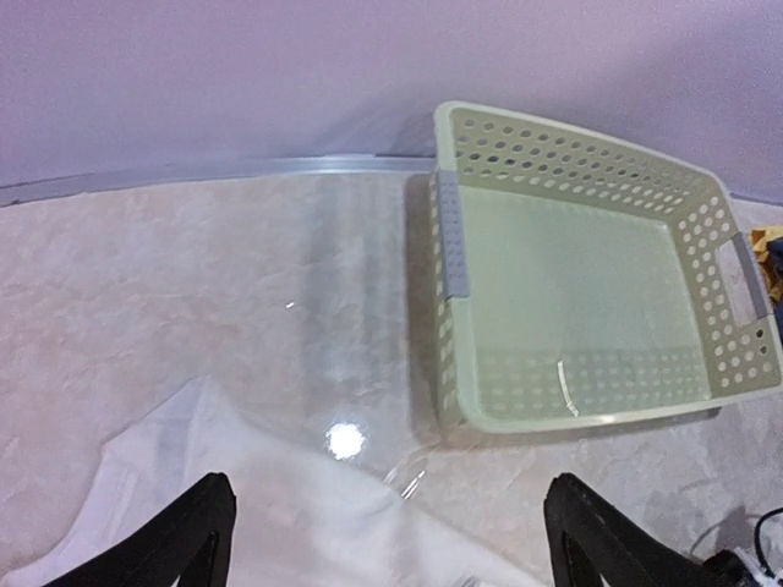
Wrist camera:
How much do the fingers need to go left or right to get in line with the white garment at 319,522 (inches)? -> Probably 1.5 inches to the left.
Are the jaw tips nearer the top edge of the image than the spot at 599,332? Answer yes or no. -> No.
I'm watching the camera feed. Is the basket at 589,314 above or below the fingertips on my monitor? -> In the photo, the basket at 589,314 is above the fingertips.
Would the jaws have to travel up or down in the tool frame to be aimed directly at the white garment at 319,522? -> The gripper should go down.
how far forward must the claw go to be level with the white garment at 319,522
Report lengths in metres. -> The white garment at 319,522 is 0.070 metres ahead.
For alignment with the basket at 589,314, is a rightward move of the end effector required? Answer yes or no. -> yes
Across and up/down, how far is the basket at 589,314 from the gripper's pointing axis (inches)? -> Go 6.3 inches to the right and 2.5 inches down.
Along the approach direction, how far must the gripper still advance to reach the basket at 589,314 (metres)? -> 0.208 metres forward.
